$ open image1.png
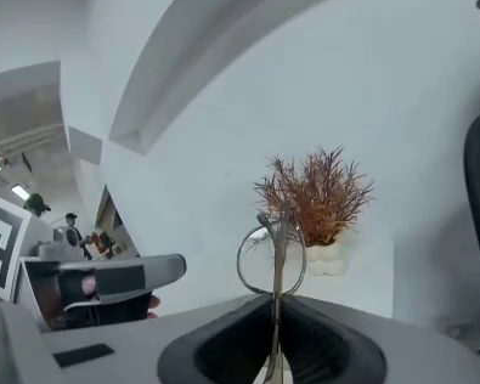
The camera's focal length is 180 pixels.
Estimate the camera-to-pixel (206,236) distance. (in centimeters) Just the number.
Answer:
85
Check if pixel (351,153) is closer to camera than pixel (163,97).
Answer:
Yes
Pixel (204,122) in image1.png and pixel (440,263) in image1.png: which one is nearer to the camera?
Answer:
pixel (440,263) in image1.png
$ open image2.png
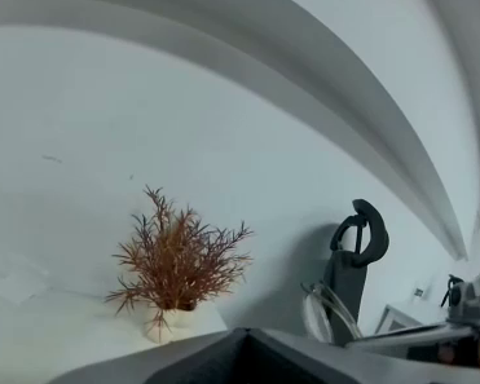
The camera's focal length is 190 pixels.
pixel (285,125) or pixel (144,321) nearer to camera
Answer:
pixel (144,321)
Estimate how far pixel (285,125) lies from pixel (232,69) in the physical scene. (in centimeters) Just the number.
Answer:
19
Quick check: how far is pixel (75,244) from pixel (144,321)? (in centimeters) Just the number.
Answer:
21
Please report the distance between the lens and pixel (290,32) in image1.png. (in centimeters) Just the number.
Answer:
33
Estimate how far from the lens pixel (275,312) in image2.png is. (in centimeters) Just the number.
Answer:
53
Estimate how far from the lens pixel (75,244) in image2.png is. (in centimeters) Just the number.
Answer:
33
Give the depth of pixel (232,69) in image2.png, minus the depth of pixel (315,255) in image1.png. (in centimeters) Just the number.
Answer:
11
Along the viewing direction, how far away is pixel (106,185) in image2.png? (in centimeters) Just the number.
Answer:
36
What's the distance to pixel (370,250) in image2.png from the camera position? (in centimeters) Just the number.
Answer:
35
